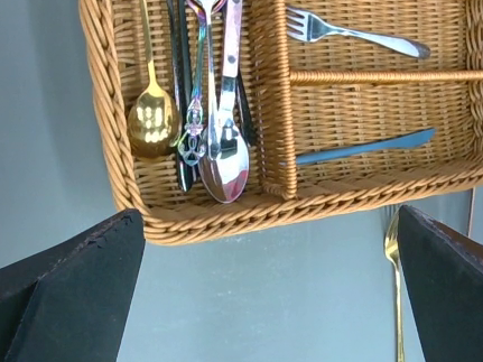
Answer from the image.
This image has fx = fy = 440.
Could you work out how far sideways the hand needs to shift to line up with the tan wicker tray seen at (x=103, y=93)?
left: 0.097 m
If the hand keeps moving straight where it points, how far until the fingertips are level with the tan wicker tray seen at (x=103, y=93)?
0.113 m
Horizontal alignment with the silver fork seen at (x=355, y=31) requires moving which way, left or right?
right
After going 0.64 m forward, am I still short of the silver fork seen at (x=355, y=31)?
no
